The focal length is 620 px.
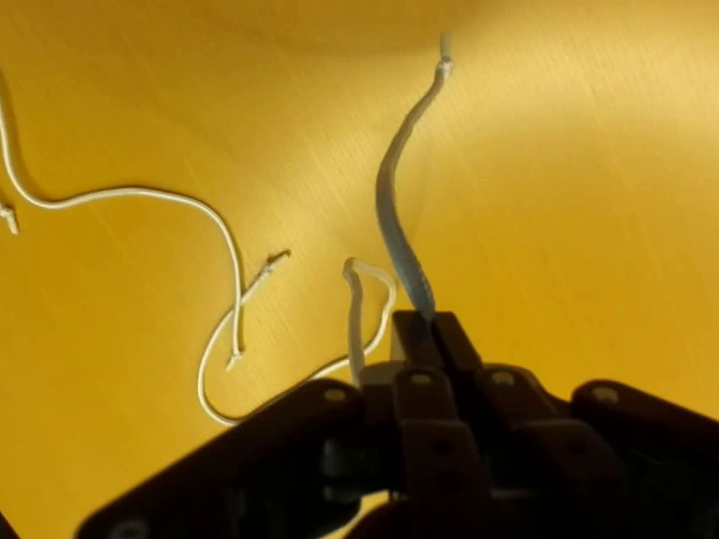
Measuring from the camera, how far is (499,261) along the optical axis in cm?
54.9

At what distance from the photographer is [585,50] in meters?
0.471

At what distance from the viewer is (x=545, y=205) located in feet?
1.720

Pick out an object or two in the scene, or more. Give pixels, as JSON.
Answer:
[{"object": "held rope", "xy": [388, 181]}]

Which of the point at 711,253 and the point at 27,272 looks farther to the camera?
the point at 27,272

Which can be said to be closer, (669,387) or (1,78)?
(1,78)

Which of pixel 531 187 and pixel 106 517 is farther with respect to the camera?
pixel 531 187

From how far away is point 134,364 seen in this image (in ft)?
2.087

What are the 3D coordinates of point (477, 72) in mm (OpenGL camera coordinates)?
(90, 152, -484)

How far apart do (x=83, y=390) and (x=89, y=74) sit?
0.340 metres

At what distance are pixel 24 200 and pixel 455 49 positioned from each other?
41.2cm

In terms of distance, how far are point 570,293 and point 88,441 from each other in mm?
541

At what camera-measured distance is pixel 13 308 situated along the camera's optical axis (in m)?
0.622

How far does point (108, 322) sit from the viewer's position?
24.28 inches

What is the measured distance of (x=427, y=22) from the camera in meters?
0.472

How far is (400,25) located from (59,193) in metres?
0.343

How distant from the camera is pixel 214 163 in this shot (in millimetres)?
535

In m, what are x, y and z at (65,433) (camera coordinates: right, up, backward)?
(-0.337, -0.188, -0.688)
